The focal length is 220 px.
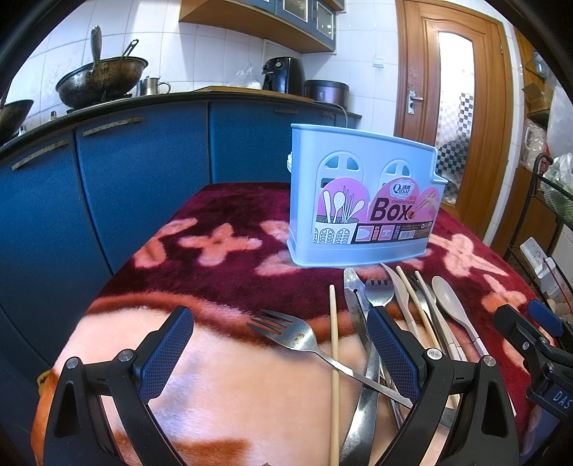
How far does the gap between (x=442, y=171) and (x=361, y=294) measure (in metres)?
1.535

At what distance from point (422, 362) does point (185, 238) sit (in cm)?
27.8

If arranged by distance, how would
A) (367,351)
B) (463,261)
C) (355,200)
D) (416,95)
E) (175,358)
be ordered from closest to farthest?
1. (175,358)
2. (367,351)
3. (355,200)
4. (463,261)
5. (416,95)

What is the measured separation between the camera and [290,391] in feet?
0.362

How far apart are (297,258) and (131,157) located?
47.2cm

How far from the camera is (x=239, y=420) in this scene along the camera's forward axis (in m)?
0.092

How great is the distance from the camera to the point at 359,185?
0.186m

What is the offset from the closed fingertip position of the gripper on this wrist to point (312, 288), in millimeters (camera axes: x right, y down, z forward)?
(27, 4, 62)

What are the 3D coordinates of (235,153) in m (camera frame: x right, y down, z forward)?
(-0.153, -0.303, 0.680)

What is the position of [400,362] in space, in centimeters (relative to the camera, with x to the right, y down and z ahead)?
(4.7, 4.6, 7.0)

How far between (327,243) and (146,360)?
0.188 metres

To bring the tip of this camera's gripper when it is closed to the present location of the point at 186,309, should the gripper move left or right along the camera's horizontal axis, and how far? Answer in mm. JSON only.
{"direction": "left", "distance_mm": 49}

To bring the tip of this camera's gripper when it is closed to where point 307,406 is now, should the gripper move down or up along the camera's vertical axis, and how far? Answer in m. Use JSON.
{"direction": "down", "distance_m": 0.057}

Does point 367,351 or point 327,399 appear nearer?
point 327,399

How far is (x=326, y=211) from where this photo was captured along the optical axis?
0.199 metres

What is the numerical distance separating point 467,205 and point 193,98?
1.669 m

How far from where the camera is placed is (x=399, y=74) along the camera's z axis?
3.284ft

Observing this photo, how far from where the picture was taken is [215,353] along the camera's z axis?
12.9cm

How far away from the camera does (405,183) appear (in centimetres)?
18.0

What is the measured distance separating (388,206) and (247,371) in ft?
0.621

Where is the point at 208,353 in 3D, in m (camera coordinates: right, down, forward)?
(-0.048, 0.072, 0.128)

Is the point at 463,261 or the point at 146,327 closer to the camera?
the point at 146,327

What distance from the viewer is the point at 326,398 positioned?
10.6cm

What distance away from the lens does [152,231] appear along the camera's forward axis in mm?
535

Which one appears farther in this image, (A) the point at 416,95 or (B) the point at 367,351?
(A) the point at 416,95

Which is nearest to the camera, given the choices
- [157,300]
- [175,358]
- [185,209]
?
[175,358]

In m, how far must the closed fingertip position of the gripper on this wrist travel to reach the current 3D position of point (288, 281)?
0.069
